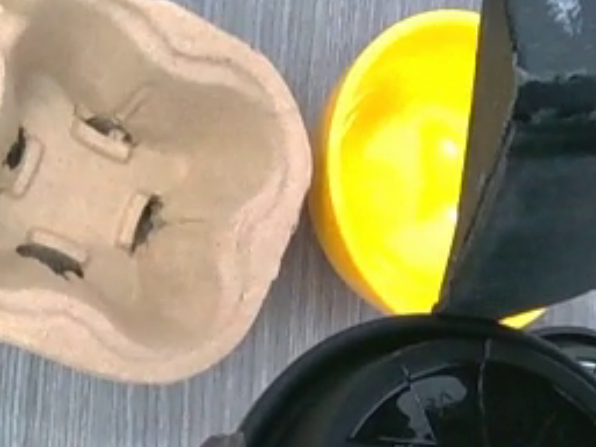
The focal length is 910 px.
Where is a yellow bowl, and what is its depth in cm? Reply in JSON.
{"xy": [390, 144], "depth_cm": 33.2}
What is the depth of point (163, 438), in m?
0.320
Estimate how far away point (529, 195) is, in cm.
13.0
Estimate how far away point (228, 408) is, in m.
0.332
